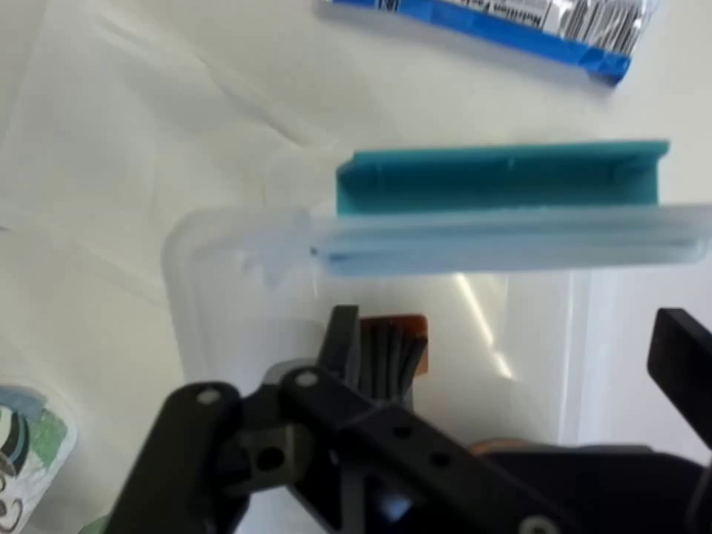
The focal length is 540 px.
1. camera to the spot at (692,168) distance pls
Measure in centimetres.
23.9 cm
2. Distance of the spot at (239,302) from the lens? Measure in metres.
0.275 m
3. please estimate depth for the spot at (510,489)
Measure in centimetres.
7.4 cm
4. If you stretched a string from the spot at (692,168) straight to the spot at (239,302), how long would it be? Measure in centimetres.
22.4 cm
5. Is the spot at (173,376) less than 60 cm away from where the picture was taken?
yes
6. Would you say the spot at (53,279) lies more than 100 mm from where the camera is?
yes
